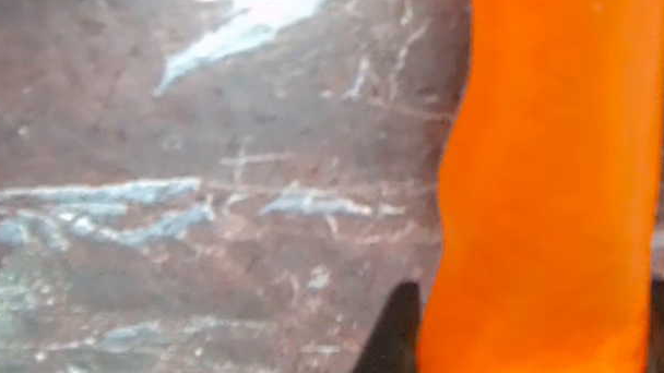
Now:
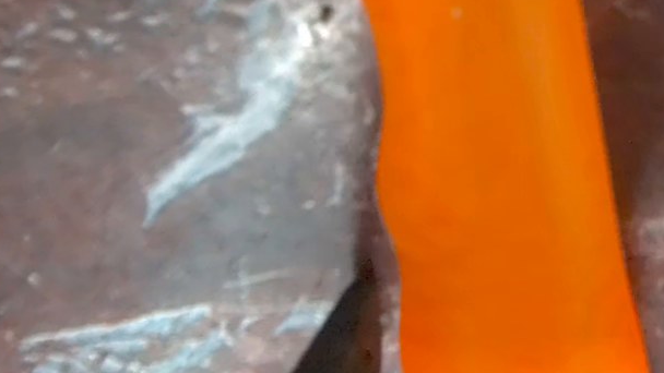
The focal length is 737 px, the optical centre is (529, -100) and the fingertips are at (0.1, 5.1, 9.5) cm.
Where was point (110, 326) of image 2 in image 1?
[92, 188]
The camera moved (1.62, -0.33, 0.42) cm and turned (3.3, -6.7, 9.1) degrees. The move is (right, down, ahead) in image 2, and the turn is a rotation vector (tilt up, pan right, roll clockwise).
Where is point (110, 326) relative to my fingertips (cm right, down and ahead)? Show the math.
In image 1: (92, 188)
Lens distortion: small
Without the rotation = (92, 188) rotated by (-3.3, 6.7, -9.1) degrees = (243, 278)
Parallax in x = 243 - 110 = 133 px
Pixels from centre = 243 - 529 = -286 px
Depth = (focal length · move right - pixels from centre · move ahead) / parallax = (737 · 1.62 - (-286) · 0.42) / 133 = (1193.94 - (-120.12)) / 133 = 1314.06 / 133 = 9.9 cm
Right of the camera ≈ -5.6 cm
Down from the camera ≈ 5.3 cm
From the fingertips = (right, down, depth) - fingertips = (-5.6, 5.3, 9.9) - (0.1, 5.1, 9.5) = (-5.7, 0.2, 0.4) cm
Between the fingers? no
